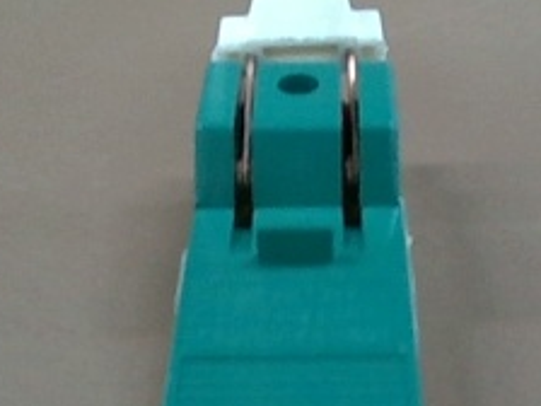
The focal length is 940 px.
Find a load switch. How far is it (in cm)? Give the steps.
Location: (293, 344)
Edge pixels: (178, 295), (412, 278)
Apparent size = √((412 − 178)² + (295 − 278)²) = 235 px
Actual size ≈ 4.3 cm
Distance = focal length × actual size / apparent size = 940 × 4.3 / 235 = 17.2 cm
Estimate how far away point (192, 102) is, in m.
0.28
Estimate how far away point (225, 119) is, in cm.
18.4
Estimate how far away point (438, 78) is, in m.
0.29
